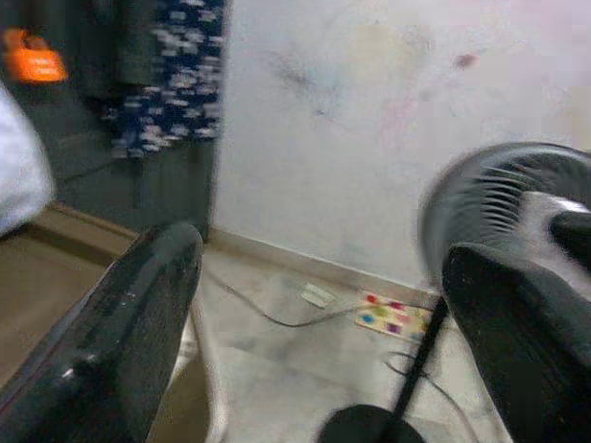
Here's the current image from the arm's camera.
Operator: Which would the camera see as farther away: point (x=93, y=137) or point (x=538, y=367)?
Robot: point (x=93, y=137)
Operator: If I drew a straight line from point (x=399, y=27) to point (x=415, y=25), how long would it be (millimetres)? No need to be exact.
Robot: 45
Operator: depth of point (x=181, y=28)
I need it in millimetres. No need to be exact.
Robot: 936
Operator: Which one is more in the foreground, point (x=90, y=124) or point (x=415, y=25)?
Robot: point (x=90, y=124)
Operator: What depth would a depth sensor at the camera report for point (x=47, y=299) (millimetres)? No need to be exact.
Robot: 270
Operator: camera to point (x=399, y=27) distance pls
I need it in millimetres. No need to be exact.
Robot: 1108
